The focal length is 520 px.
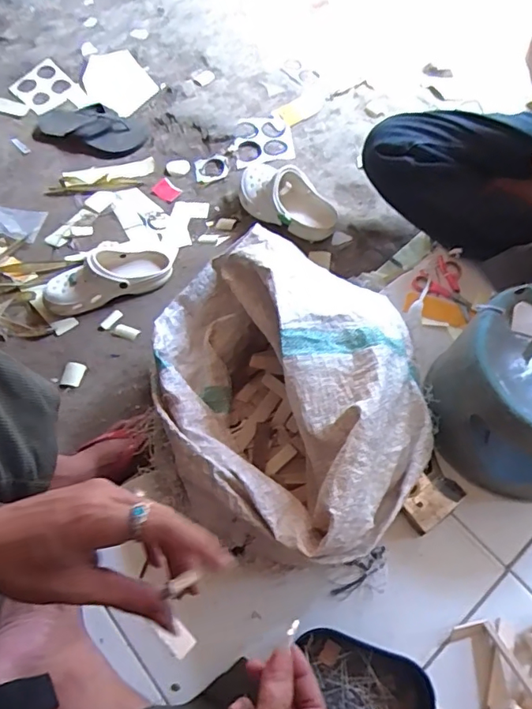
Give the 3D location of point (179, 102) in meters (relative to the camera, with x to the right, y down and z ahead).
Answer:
(-0.199, -0.580, 1.188)

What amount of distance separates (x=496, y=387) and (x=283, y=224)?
56.8cm

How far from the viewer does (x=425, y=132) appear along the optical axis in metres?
0.831

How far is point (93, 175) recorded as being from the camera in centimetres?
112.1

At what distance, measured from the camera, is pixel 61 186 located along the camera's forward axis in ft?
3.663

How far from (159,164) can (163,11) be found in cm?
45.8

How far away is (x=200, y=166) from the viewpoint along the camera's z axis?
1.161m

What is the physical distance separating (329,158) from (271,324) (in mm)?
653

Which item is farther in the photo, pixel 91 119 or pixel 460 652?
pixel 91 119

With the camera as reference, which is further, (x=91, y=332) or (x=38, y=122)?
(x=38, y=122)

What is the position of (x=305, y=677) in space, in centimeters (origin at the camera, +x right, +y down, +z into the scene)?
(3.0, 24.0, 38.5)

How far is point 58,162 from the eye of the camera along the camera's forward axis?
45.87 inches

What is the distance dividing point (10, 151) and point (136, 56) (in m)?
0.383

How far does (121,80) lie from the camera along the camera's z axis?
123.2 cm

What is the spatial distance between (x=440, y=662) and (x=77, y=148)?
3.870 feet

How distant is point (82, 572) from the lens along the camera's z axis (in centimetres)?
31.9

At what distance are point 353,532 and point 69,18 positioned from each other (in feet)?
4.637

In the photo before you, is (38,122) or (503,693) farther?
(38,122)

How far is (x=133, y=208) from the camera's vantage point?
1.109 m

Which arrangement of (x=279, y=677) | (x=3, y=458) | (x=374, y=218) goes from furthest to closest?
1. (x=374, y=218)
2. (x=3, y=458)
3. (x=279, y=677)

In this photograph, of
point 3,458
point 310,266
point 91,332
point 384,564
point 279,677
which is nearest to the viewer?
point 279,677

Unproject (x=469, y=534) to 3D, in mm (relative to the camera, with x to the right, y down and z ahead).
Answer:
(259, 230, 658)

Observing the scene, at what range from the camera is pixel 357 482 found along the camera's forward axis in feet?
1.679
